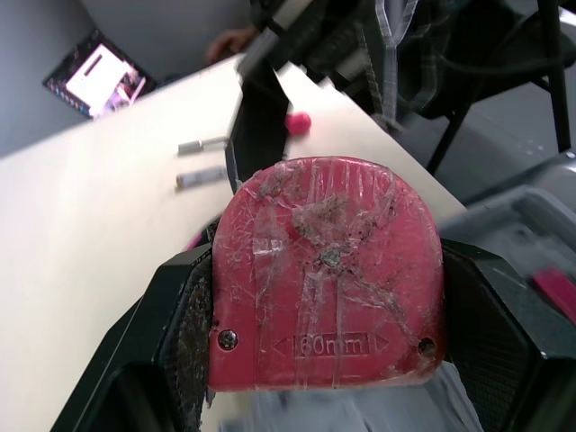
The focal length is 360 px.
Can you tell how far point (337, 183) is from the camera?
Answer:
90 mm
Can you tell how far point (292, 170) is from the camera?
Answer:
91 mm
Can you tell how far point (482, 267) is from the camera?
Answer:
75 mm
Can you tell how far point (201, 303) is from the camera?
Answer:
81 mm
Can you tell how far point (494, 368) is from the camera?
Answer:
65 mm
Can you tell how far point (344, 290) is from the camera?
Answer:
83 mm
